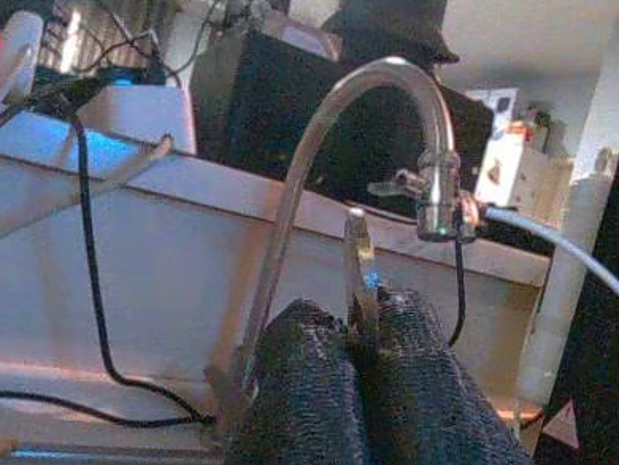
Given pixel (x=153, y=100) and pixel (x=402, y=348), the farther one from the lens is pixel (x=153, y=100).
Looking at pixel (x=380, y=400) and pixel (x=534, y=261), what sits nearer the lens is pixel (x=380, y=400).
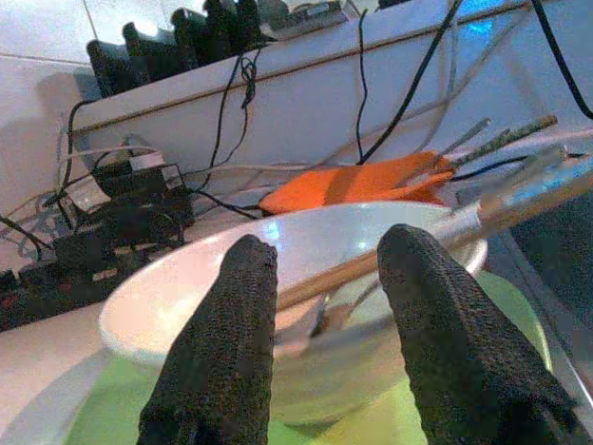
Given pixel (x=110, y=65) and pixel (x=312, y=87), the farther one from the lens is pixel (x=110, y=65).
Looking at pixel (x=20, y=405) and pixel (x=186, y=168), what sits nearer the lens is pixel (x=20, y=405).
